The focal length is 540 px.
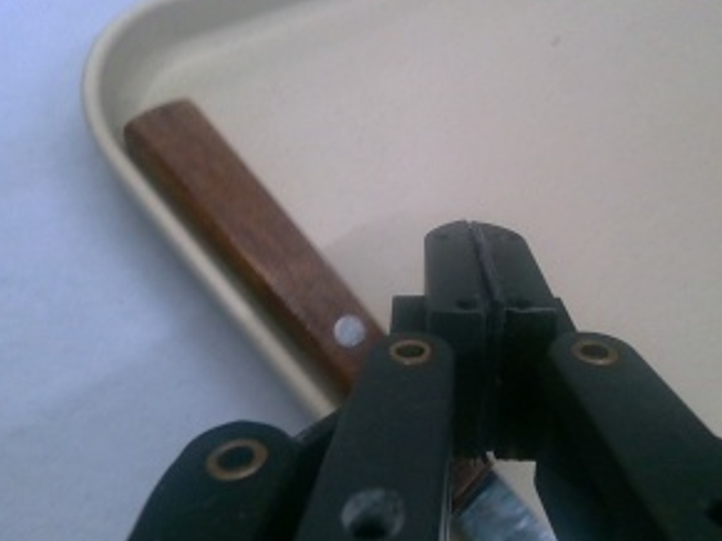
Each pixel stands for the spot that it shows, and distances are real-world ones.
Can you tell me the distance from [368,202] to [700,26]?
7.41 inches

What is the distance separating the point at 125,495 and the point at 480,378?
0.207 ft

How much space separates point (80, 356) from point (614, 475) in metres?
0.091

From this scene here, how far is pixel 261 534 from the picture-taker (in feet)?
0.167

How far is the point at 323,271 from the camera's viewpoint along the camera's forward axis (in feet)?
0.349

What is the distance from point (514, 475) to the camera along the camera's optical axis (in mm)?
106

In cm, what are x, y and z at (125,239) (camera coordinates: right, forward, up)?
(-4.7, 11.4, 0.6)

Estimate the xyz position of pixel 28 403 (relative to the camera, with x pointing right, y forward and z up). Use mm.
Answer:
(-56, 98, -23)

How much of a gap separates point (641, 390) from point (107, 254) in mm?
99

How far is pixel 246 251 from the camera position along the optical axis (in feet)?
0.341

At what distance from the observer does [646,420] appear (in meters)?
0.058

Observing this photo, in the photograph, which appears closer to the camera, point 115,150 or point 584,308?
point 115,150

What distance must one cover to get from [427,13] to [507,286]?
117mm

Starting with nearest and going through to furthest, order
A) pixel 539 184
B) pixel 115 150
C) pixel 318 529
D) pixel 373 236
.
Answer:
pixel 318 529
pixel 115 150
pixel 373 236
pixel 539 184

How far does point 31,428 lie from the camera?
0.096 m

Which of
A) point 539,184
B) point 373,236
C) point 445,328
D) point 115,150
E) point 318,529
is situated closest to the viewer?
point 318,529

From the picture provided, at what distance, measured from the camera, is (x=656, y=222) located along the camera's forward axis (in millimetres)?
158

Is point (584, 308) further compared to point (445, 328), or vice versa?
point (584, 308)

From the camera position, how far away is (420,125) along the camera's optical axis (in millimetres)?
147

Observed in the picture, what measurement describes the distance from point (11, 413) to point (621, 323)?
5.33 inches

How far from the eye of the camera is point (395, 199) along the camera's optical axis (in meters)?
0.135

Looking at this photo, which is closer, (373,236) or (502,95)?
(373,236)

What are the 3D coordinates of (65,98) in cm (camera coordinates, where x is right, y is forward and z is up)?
(-6.5, 12.5, 3.8)
